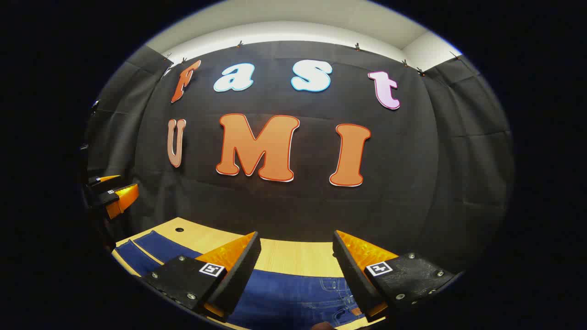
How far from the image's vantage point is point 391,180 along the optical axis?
583mm

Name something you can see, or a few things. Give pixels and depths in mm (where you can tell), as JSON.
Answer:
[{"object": "tabletop", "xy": [293, 256], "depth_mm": 516}, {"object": "legs", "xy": [156, 247]}]

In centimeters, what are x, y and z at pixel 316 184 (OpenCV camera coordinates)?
(8.6, 6.9, 56.7)

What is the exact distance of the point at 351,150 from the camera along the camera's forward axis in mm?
558

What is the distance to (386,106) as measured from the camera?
22.10 inches

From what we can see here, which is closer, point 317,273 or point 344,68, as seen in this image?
point 317,273

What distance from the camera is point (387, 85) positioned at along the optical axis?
1.824 ft

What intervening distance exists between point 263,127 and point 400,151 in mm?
637

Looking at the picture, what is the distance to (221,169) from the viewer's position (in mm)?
547

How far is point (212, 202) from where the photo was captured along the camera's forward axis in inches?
23.22

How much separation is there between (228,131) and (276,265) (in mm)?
624

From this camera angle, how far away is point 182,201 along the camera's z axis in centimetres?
59.6

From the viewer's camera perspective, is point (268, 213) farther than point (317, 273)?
Yes

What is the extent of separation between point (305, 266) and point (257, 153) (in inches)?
21.03

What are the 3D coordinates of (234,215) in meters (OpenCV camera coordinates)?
(-0.276, 0.243, 0.602)

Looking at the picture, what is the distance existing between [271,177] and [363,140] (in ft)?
1.363

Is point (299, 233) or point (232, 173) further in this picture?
point (299, 233)

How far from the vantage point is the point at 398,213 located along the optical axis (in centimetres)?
59.8
